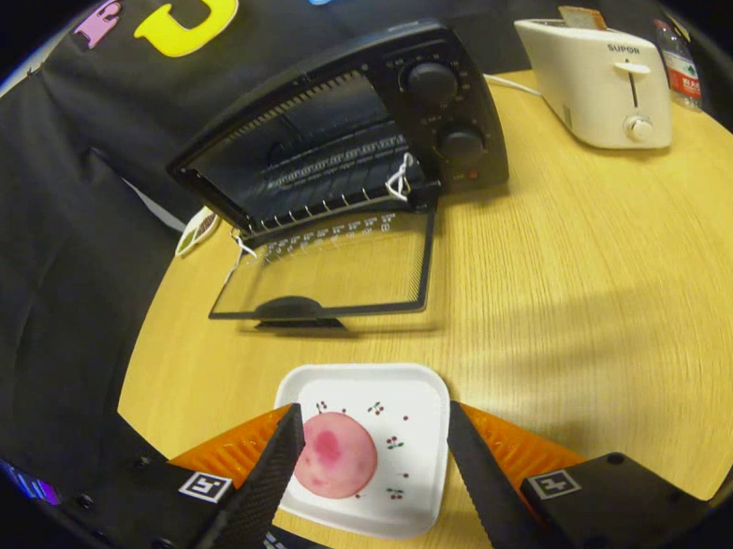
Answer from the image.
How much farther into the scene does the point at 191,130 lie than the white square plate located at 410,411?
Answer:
482 millimetres.
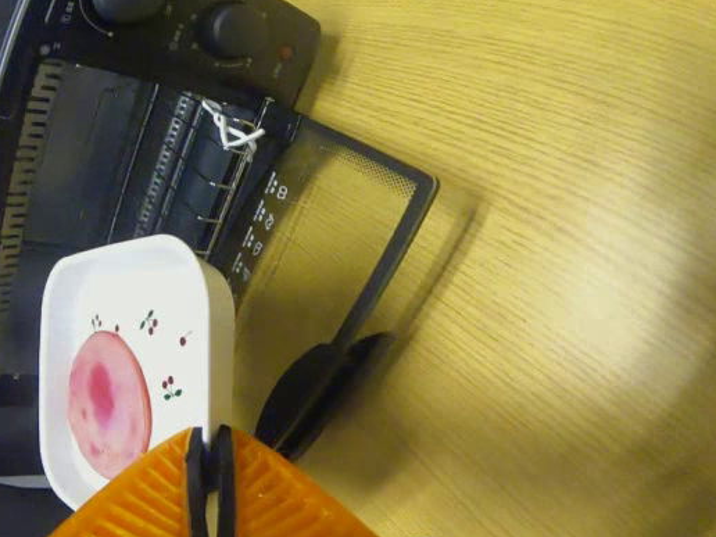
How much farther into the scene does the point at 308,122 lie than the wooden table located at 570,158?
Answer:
48 millimetres.
